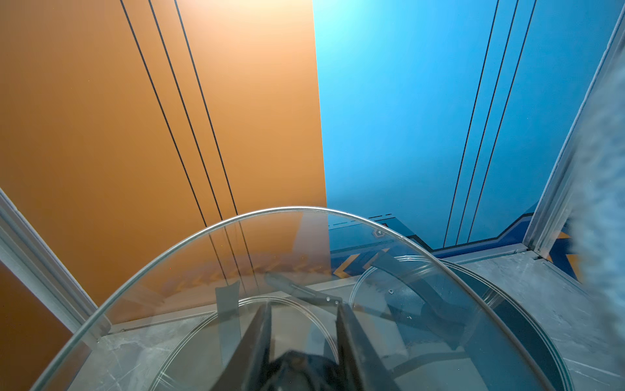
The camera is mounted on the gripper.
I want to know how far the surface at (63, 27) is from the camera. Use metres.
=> 0.315 metres
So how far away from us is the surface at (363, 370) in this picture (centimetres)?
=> 6.6 centimetres
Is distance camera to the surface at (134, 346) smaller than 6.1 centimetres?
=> no
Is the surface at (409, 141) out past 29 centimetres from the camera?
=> yes
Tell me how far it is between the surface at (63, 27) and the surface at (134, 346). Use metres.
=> 0.442 metres
